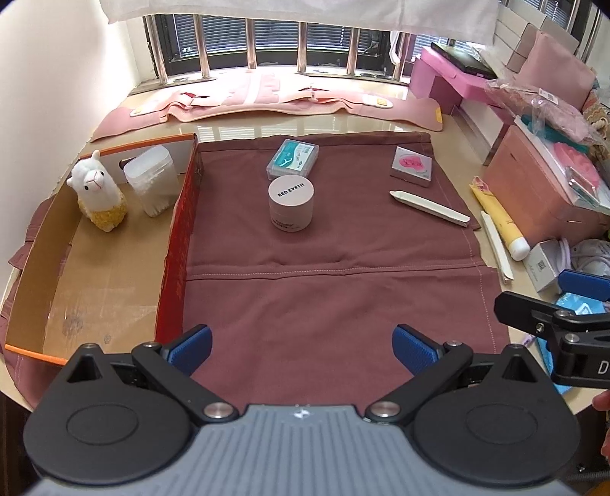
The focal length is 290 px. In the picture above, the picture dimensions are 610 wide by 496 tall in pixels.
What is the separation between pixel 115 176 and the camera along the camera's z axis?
15.49 inches

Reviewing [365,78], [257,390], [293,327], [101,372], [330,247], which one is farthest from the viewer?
[365,78]

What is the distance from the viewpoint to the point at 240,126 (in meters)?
0.50

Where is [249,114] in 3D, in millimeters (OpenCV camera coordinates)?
(-110, -292, 526)

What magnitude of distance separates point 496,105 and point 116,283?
0.74 metres

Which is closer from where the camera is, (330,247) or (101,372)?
(101,372)

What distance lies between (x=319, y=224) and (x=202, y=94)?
48.2 centimetres

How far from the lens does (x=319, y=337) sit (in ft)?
0.95

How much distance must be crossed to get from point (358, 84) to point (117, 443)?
2.548 ft

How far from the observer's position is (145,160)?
31.9 cm

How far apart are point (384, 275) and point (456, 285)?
0.324 feet

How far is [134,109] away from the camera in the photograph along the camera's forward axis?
575 mm

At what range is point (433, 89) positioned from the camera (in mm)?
528

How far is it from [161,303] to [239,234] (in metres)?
0.15

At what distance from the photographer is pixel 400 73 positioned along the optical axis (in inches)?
24.71

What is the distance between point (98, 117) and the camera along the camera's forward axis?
535 millimetres

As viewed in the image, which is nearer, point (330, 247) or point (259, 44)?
point (330, 247)

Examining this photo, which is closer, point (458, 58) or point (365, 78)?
point (458, 58)

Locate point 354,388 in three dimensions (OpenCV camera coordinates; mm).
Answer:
(51, 131, 262)

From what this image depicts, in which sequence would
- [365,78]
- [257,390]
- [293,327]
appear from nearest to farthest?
[257,390] < [293,327] < [365,78]

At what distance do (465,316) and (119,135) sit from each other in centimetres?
74.4

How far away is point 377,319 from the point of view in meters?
0.30

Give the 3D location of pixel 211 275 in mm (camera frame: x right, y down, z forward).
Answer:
(-106, 21, 322)
